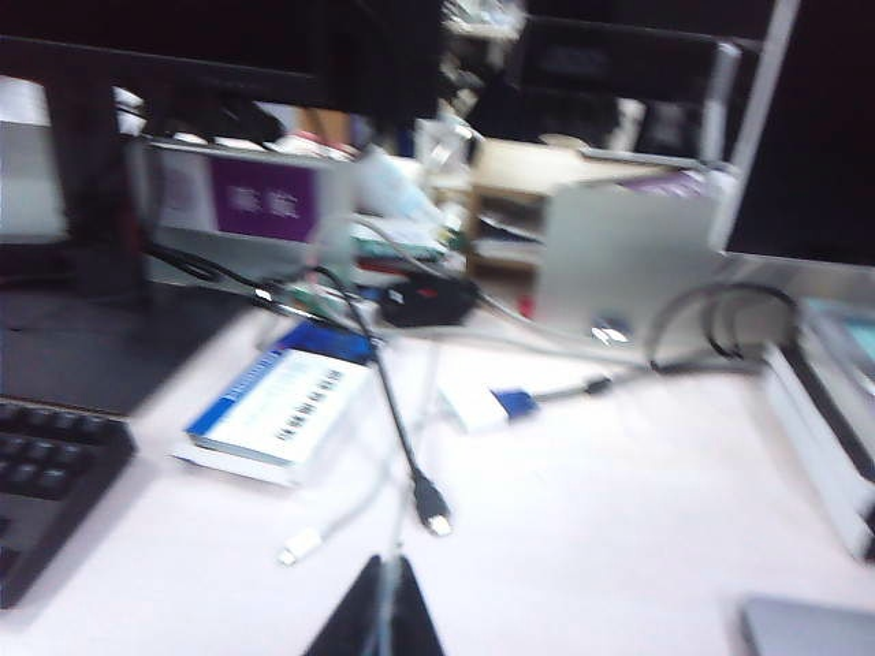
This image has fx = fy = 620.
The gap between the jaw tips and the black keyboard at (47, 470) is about 39.5 cm.
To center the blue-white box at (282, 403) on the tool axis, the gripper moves 12.8 cm to the left and 21.3 cm down.
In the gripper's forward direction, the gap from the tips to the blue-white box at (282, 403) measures 34.0 cm.
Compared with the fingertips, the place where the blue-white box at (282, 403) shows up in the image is higher.
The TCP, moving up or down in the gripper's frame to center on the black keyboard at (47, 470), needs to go 19.3 cm down.
